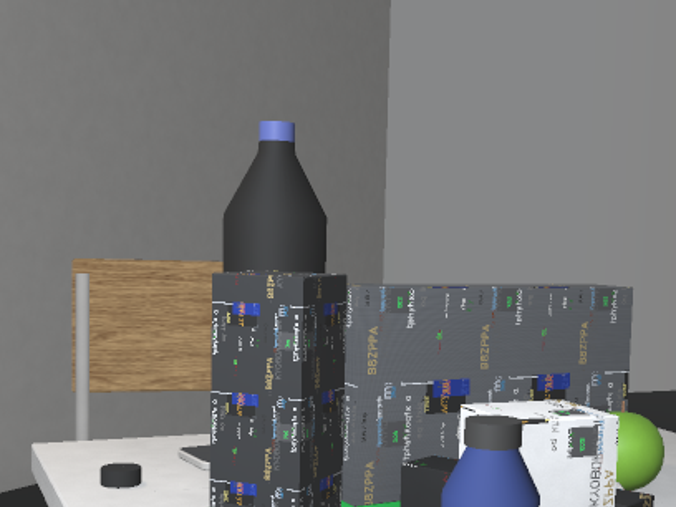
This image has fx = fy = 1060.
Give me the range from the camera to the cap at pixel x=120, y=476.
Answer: 35.3in
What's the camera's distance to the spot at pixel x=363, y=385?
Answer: 33.1in
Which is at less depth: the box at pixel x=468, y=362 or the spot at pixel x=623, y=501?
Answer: the spot at pixel x=623, y=501
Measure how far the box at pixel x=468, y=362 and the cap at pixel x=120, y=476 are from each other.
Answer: 12.2in
